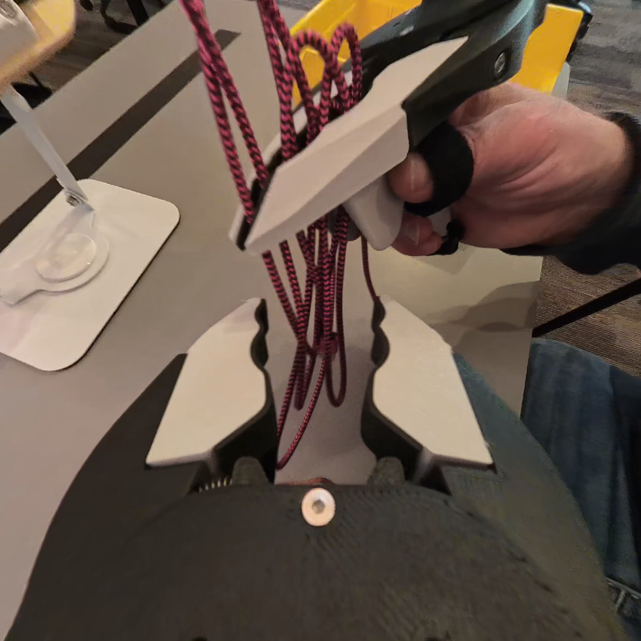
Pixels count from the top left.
(1) What is the depth value of the grey table at (145, 139)?
Solution: 39.0 cm
(2) What is the depth value of the surface at (121, 348)?
Solution: 27.1 cm
(3) What is the depth value of the surface at (576, 222)?
Solution: 15.3 cm
(4) What is the depth value of the surface at (435, 518)?
Solution: 4.7 cm
(5) What is the depth value of the surface at (508, 587)?
Solution: 4.0 cm
(6) What is the depth value of the surface at (466, 144)?
Solution: 10.3 cm
